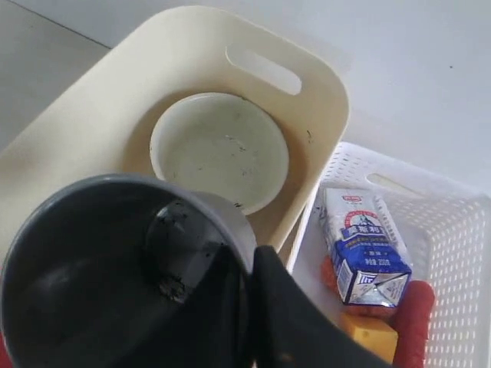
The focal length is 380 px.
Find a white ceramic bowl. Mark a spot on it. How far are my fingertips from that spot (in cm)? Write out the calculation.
Where the fingertips would meet: at (248, 275), depth ≈ 12.0 cm
White ceramic bowl: at (215, 145), depth ≈ 39.6 cm
Forward = object depth - fingertip depth = 39.6 - 12.0 = 27.6 cm
Right of the fingertips ≈ -3.1 cm
Down from the fingertips ≈ -5.9 cm
Total distance = √(forward² + right² + down²) = √(27.6² + (-3.1)² + (-5.9)²) = 28.4 cm
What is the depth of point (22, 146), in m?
0.24
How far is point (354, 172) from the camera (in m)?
0.34
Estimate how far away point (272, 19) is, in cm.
31.2
